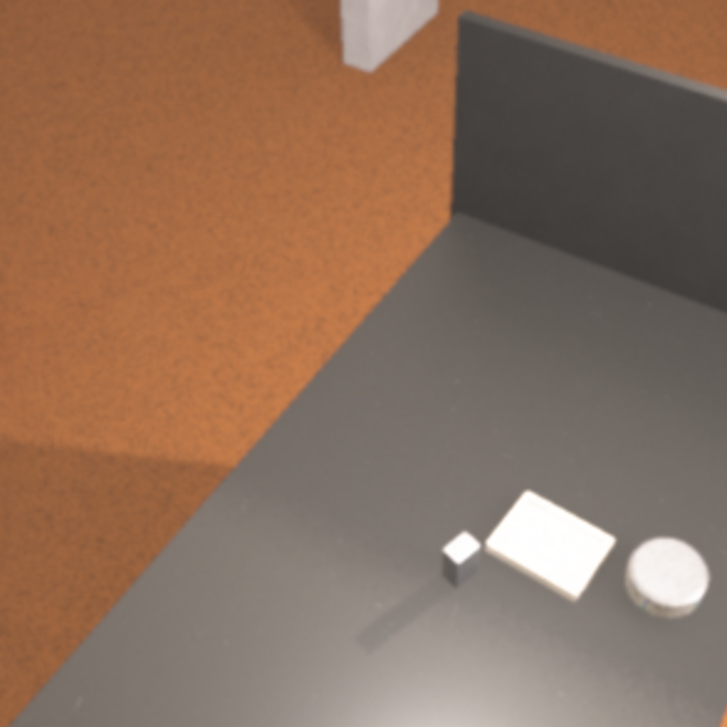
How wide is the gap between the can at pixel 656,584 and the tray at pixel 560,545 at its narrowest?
Around 2.8 centimeters.
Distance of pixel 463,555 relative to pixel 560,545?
Around 12.9 centimeters.
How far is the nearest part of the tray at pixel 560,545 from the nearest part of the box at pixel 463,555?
Around 2.7 centimeters.
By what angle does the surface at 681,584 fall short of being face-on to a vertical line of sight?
Around 1°.
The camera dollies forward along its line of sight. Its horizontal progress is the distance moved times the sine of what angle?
Around 43°.
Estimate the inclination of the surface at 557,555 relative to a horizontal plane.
Around 1°.
